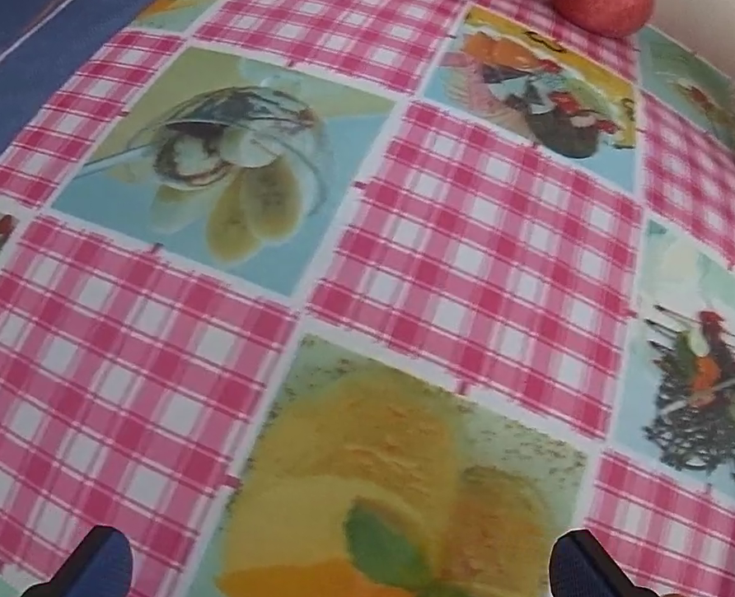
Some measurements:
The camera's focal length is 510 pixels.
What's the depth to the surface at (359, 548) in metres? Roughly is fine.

0.14 metres

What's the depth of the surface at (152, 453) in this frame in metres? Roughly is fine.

0.15 metres

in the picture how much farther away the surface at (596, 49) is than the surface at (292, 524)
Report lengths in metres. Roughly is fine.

0.15 metres

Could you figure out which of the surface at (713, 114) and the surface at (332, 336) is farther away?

the surface at (713, 114)

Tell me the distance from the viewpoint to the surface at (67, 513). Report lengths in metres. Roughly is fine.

0.13 metres

